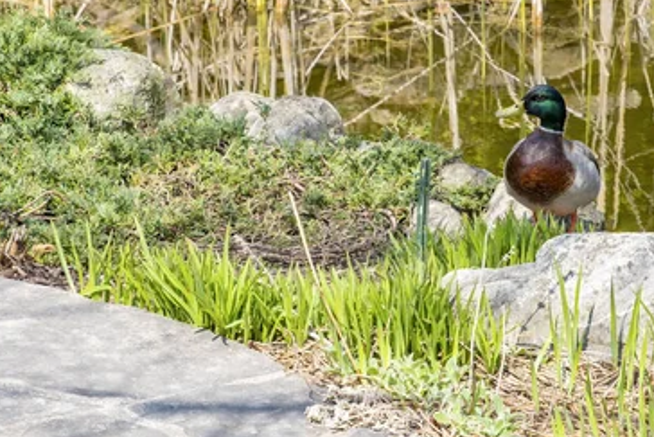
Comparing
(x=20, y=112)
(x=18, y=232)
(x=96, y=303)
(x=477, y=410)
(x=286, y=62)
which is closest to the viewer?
(x=477, y=410)

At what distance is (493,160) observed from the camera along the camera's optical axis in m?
16.4

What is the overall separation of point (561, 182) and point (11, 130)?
321 cm

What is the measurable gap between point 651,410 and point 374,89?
1178cm

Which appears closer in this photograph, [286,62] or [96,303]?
[96,303]

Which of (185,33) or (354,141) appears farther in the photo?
(185,33)

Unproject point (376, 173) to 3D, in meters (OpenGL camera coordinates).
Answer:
(0.23, 0.21, -13.94)

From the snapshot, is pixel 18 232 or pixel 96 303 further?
pixel 18 232

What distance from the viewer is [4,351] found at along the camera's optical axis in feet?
27.9

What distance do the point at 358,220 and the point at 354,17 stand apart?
888 cm

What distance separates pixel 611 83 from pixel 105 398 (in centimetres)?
1144

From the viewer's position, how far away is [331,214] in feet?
43.0

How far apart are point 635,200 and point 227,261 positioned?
6.36 m

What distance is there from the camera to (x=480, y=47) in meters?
20.7

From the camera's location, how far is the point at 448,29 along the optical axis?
848 inches

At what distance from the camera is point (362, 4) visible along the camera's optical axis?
2232 centimetres

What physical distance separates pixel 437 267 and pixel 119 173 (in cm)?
362

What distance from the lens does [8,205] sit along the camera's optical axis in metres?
12.0

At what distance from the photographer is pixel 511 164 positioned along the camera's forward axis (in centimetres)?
1203

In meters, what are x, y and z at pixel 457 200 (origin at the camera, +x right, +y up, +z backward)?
(0.59, 0.08, -13.71)

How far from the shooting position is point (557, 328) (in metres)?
8.77

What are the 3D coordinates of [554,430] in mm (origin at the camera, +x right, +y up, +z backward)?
(566, -528, -7511)

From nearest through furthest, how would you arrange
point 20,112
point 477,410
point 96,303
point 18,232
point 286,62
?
point 477,410, point 96,303, point 18,232, point 20,112, point 286,62
